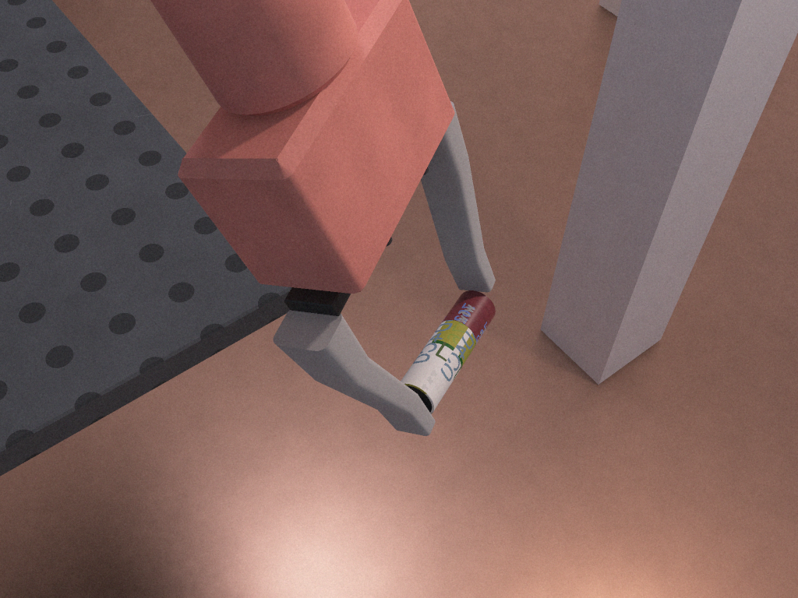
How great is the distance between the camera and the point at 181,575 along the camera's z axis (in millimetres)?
1471

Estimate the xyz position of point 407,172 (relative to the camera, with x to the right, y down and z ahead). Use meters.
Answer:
(0.003, -0.043, 0.287)

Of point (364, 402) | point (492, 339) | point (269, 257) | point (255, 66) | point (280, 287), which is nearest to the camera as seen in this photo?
point (255, 66)

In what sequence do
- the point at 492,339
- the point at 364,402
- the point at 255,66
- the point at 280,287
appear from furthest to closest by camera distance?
the point at 492,339
the point at 280,287
the point at 364,402
the point at 255,66

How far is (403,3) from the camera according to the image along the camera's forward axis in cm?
27.5

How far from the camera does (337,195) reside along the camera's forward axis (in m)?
0.25

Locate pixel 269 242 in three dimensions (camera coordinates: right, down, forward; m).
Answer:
(-0.041, -0.018, 0.266)

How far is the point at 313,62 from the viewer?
0.24 meters

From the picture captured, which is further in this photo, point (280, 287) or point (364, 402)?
point (280, 287)

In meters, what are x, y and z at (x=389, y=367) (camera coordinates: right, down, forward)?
(-0.020, 0.141, 1.736)

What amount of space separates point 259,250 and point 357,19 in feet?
0.26

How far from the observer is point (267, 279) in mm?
287

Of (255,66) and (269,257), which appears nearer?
(255,66)

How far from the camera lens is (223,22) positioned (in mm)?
226

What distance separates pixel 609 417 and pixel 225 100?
1523 millimetres

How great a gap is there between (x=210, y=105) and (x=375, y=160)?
207.0cm

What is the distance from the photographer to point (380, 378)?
0.31m

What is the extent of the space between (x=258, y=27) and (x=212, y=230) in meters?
0.51

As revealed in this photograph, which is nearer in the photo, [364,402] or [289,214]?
[289,214]

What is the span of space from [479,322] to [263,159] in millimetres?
164

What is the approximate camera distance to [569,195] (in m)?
2.04

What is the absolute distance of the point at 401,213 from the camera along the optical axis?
0.940 feet

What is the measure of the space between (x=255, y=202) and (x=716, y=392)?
5.330 ft
